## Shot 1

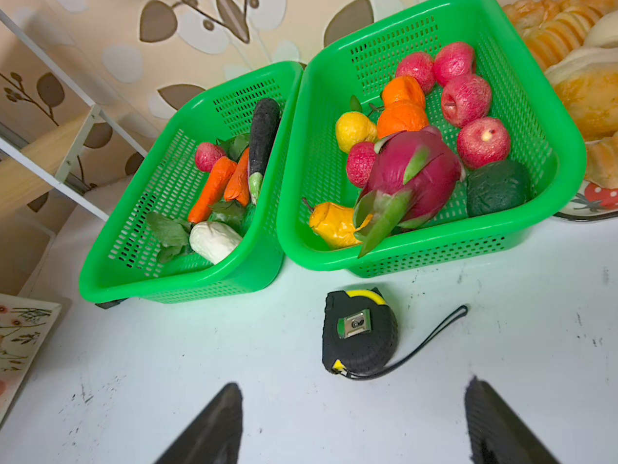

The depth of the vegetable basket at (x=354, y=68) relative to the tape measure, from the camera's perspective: farther.
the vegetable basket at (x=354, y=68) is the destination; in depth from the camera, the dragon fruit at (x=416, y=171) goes farther
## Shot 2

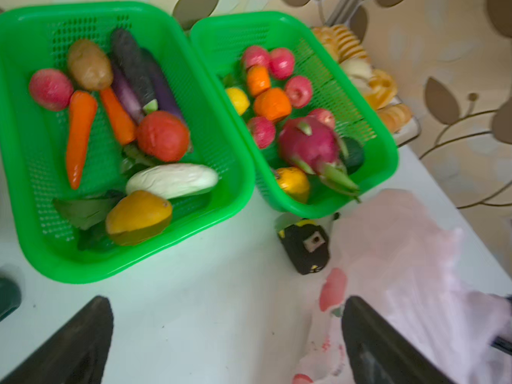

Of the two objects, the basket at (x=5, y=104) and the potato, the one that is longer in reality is the basket.
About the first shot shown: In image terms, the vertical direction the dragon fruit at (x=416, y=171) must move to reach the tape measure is down.
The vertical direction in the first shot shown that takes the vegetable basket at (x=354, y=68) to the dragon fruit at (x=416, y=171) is down.
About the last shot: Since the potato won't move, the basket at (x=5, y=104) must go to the right in the image to meet it.
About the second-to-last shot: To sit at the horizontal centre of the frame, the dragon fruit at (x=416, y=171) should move left.
